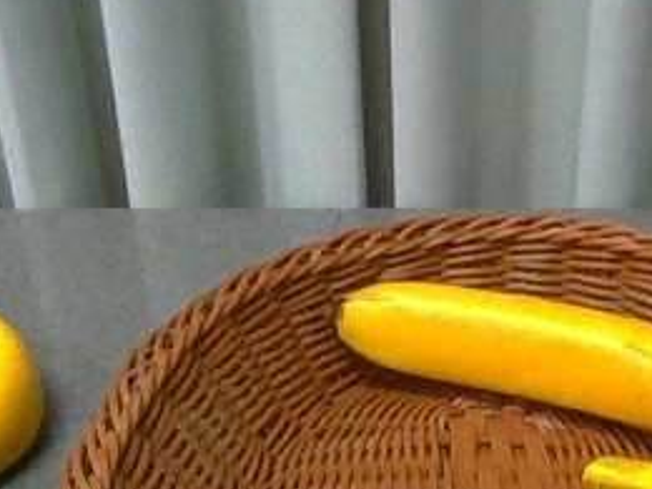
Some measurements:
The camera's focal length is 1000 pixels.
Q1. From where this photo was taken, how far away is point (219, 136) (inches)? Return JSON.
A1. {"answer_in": 26.7}

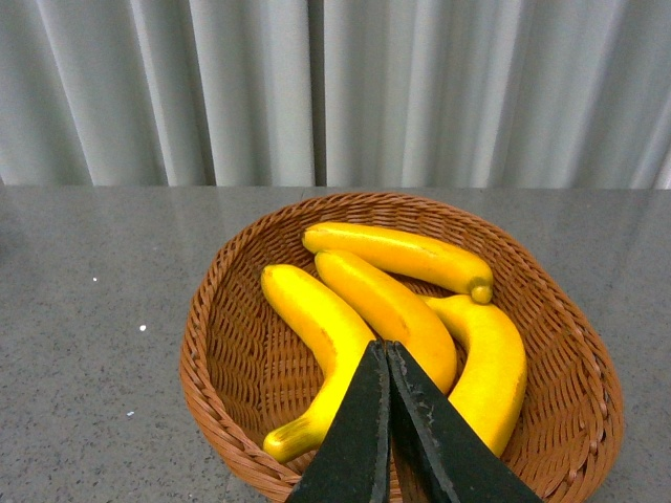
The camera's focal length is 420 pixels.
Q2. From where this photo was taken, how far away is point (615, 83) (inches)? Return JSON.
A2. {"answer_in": 23.1}

